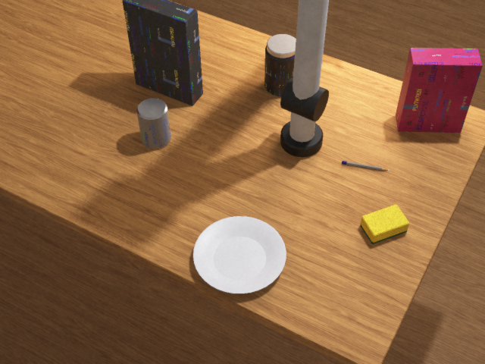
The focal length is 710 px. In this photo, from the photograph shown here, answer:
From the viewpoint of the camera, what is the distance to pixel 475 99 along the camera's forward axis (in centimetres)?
313.2

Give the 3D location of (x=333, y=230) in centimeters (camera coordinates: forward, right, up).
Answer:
(160.9, 20.4, -10.9)

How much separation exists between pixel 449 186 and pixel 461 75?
0.26 meters

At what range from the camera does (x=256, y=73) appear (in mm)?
1950

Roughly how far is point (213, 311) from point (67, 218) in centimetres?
95.7

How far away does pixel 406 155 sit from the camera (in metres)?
1.75

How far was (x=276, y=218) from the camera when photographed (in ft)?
5.35

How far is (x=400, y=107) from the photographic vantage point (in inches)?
69.89

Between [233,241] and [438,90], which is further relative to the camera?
[438,90]

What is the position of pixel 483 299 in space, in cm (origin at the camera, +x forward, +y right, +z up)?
(248.8, 84.3, -41.2)

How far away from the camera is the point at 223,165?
1.74 metres

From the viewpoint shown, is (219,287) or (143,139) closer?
(219,287)

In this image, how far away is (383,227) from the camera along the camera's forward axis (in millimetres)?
1569

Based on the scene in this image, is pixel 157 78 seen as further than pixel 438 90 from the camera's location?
Yes

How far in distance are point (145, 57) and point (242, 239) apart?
56.4 centimetres

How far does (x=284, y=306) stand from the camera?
58.42 inches

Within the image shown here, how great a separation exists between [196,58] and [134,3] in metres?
0.20
